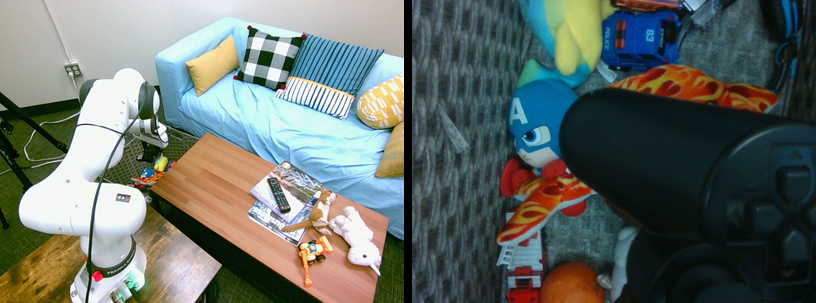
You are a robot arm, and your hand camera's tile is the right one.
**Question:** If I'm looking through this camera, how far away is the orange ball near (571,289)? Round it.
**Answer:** Maybe 16 inches.

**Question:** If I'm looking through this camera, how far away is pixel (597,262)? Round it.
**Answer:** Maybe 18 inches.

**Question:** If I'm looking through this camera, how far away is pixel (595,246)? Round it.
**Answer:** Maybe 18 inches.

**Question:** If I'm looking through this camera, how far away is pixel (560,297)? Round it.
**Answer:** Maybe 16 inches.

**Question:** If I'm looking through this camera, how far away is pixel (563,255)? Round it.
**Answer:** Maybe 18 inches.

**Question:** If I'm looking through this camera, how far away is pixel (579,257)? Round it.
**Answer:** Maybe 18 inches.

